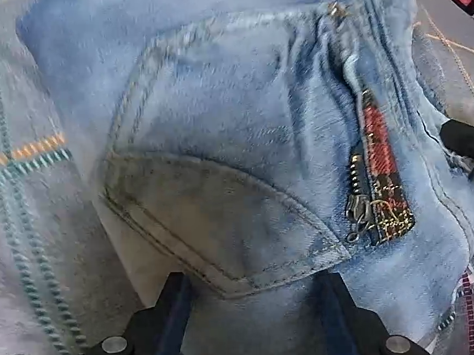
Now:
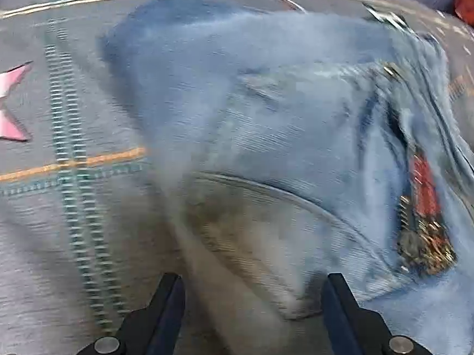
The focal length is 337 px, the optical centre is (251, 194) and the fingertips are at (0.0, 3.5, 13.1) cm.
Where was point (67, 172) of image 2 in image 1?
out of view
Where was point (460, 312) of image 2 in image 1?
[419, 281]
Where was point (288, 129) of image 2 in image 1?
[208, 90]
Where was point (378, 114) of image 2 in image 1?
[318, 61]
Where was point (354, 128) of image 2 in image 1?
[288, 80]
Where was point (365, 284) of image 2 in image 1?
[310, 258]
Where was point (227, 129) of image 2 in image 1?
[137, 100]
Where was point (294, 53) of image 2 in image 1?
[213, 4]
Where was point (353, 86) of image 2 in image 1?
[286, 30]
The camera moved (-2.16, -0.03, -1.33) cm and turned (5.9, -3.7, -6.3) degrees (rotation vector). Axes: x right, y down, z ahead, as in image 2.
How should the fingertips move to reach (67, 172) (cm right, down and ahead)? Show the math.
In image 1: out of view, so can't triangulate
Depth by eye ≈ 15.9 cm
Right of the camera ≈ -9.7 cm
Down from the camera ≈ -1.2 cm
From the fingertips = (right, down, depth) - fingertips = (-9.7, -1.2, 15.9) - (0.0, 3.5, 13.1) = (-9.7, -4.7, 2.8) cm
If I closed now, would that point be between the fingertips? no
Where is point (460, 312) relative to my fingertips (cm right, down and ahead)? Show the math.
In image 1: (419, 281)
Lens distortion: too large to triangulate
Depth by eye ≈ 12.5 cm
Right of the camera ≈ 9.5 cm
Down from the camera ≈ 5.3 cm
From the fingertips = (right, down, depth) - fingertips = (9.5, 5.3, 12.5) - (0.0, 3.5, 13.1) = (9.5, 1.8, -0.6) cm
If I closed now, would that point be between the fingertips? no
